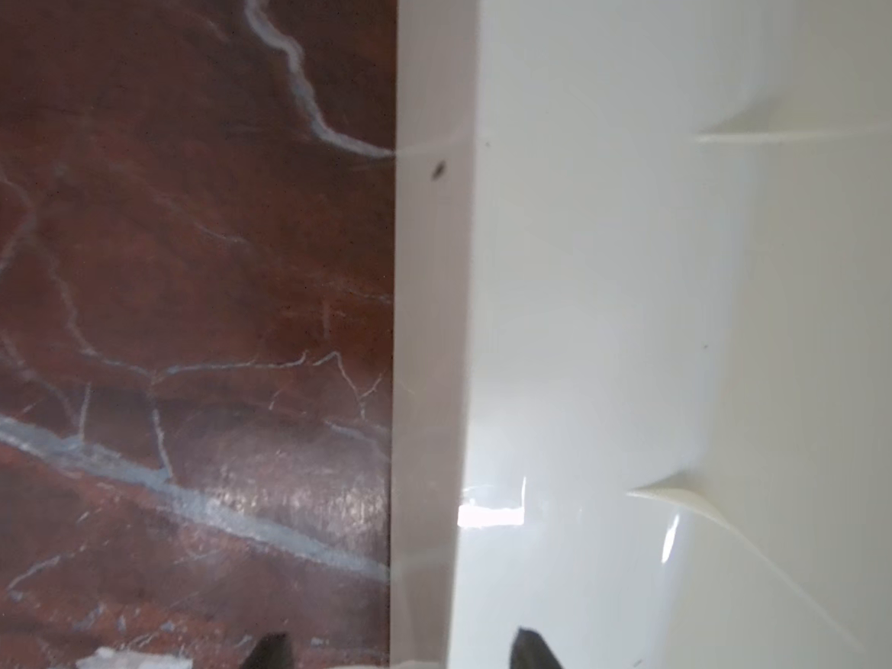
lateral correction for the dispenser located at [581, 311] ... Right 4.5cm
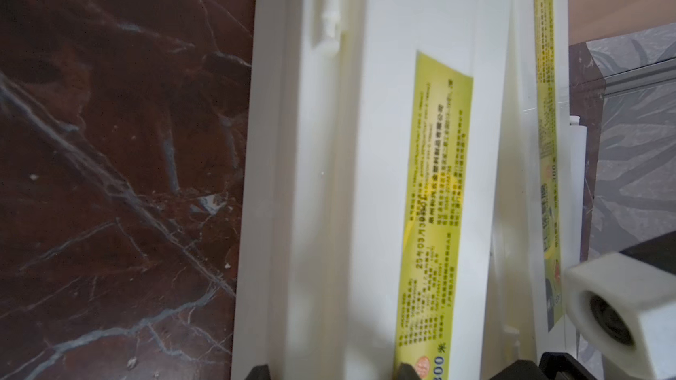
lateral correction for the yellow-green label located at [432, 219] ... Right 3.5cm
